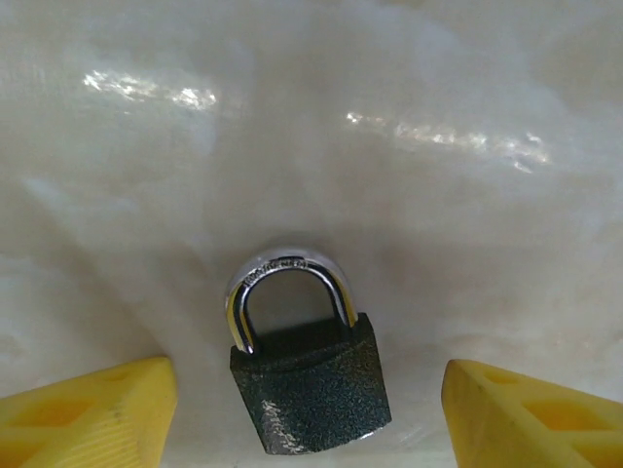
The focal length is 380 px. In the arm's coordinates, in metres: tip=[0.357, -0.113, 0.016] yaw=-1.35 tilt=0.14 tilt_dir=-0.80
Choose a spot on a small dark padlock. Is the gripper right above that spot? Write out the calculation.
Small dark padlock: at (308, 379)
Spot straight below the gripper: (308, 377)
Gap right in the image ≈ -0.001 m
Gap up in the image ≈ 0.008 m
Image right, in the arm's axes = (cos(yaw), sin(yaw)) = (cos(-1.35), sin(-1.35)) = (0.219, -0.976)
Image up, in the arm's axes = (-sin(yaw), cos(yaw)) = (0.976, 0.219)
Move = gap right · image right + gap up · image up = -0.001 · (0.219, -0.976) + 0.008 · (0.976, 0.219) = (0.008, 0.003) m
New position = tip + move = (0.357, -0.113) + (0.008, 0.003) = (0.365, -0.110) m
Distance to move = √(0.008² + 0.003²) = 0.009 m
Lined up (within 0.02 m)? 0.009 < 0.02, so yes
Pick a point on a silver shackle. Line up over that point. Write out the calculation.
Silver shackle: at (275, 260)
Spot straight below the gripper: (308, 377)
Gap right in the image ≈ -0.007 m
Gap up in the image ≈ 0.034 m
Image right, in the arm's axes = (cos(yaw), sin(yaw)) = (cos(-1.35), sin(-1.35)) = (0.219, -0.976)
Image up, in the arm's axes = (-sin(yaw), cos(yaw)) = (0.976, 0.219)
Move = gap right · image right + gap up · image up = -0.007 · (0.219, -0.976) + 0.034 · (0.976, 0.219) = (0.032, 0.014) m
New position = tip + move = (0.357, -0.113) + (0.032, 0.014) = (0.389, -0.099) m
Distance to move = √(0.032² + 0.014²) = 0.035 m
Already lined up (within 0.02 m)? 0.035 ≥ 0.02, so no
